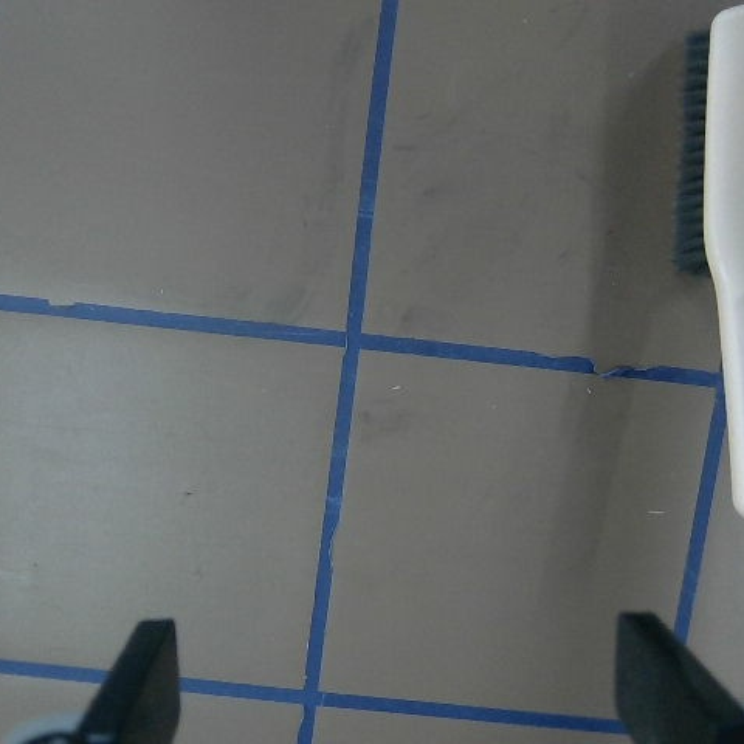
- I need the offset from my fingertips to the brush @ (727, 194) along my own left/right, up/down and forward/back axes.
- The brush is 20.0 cm to the right, 13.4 cm up and 24.3 cm forward.
